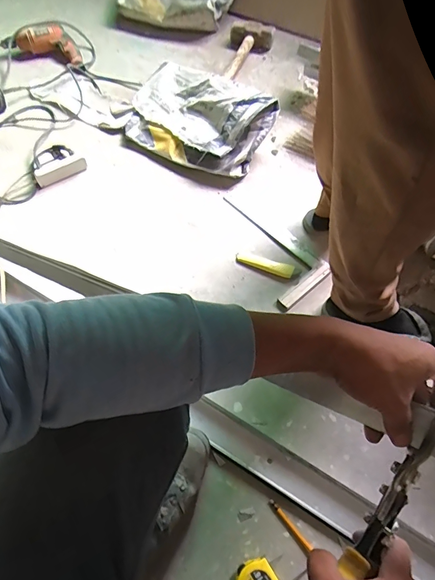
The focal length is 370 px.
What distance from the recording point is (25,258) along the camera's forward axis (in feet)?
2.598

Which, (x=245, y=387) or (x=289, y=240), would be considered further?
(x=289, y=240)

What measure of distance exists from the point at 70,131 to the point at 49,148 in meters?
0.086

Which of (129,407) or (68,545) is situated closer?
(129,407)

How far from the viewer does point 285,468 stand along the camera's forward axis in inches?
27.44

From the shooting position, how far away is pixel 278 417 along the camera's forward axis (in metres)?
0.738

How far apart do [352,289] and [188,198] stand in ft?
1.725

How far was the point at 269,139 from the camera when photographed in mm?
1135

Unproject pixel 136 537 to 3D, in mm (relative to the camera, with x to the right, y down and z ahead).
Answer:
(-78, 238, 319)

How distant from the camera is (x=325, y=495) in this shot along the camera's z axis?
66.4 centimetres

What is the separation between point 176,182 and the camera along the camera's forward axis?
1.071 metres

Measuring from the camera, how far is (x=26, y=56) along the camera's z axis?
4.456 ft

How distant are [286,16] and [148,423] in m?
1.532

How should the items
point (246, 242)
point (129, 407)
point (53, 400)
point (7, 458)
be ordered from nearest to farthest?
point (53, 400), point (129, 407), point (7, 458), point (246, 242)

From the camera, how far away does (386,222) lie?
1.879 ft

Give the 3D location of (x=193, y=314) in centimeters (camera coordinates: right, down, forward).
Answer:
(-1.9, 2.2, 27.2)

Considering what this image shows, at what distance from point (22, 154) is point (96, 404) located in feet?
3.720

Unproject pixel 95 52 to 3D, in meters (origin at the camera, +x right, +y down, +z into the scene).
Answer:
(-0.418, -0.776, 1.345)

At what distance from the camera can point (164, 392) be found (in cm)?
26.3

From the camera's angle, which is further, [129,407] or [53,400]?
[129,407]

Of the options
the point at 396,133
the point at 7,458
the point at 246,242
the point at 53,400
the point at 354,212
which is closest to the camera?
the point at 53,400

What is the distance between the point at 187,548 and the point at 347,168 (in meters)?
0.676

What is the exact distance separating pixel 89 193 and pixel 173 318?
922 mm
